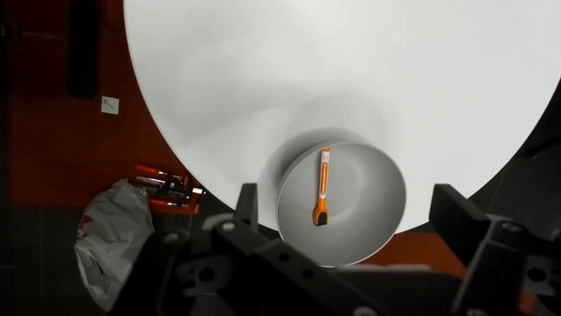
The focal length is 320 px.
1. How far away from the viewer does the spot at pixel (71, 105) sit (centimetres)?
105.6 centimetres
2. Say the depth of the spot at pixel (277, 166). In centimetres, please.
43.8 centimetres
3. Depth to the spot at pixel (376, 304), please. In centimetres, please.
7.3 centimetres
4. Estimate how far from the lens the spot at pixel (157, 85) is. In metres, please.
0.374 metres
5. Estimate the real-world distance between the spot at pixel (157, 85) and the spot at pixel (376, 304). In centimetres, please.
36.4 centimetres
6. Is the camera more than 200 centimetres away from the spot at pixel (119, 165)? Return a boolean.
false
